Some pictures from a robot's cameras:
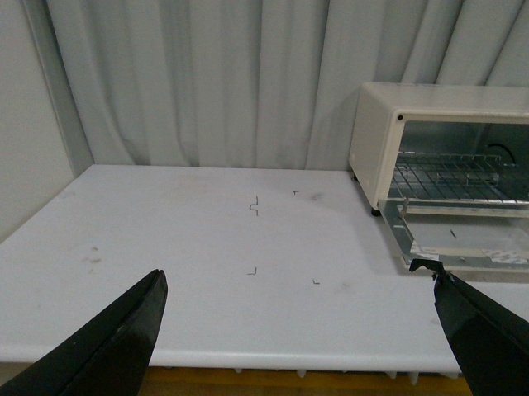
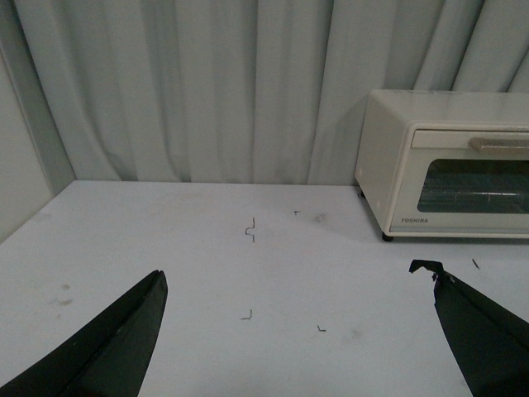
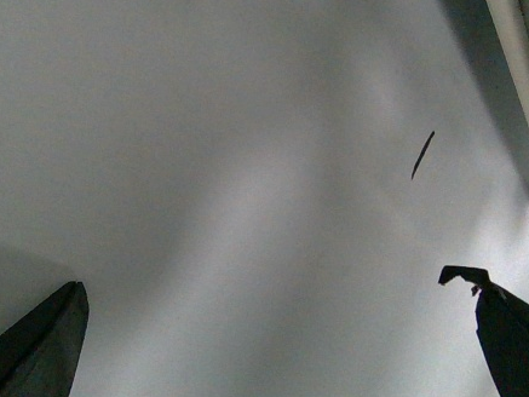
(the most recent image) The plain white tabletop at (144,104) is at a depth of 102 millimetres.
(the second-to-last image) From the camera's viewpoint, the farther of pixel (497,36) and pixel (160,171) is pixel (160,171).
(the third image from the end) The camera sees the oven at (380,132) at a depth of 523 millimetres.
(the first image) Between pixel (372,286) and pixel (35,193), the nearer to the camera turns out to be pixel (372,286).
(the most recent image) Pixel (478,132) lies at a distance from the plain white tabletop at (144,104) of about 195 millimetres.
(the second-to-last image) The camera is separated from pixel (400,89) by 586 millimetres.
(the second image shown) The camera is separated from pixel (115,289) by 442 millimetres.
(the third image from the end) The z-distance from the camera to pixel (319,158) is 706 millimetres.
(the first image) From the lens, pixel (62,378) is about 60 millimetres away.
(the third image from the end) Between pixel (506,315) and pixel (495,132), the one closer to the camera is pixel (506,315).
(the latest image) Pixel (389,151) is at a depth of 184 millimetres.
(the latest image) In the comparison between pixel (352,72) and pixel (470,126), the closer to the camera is pixel (352,72).
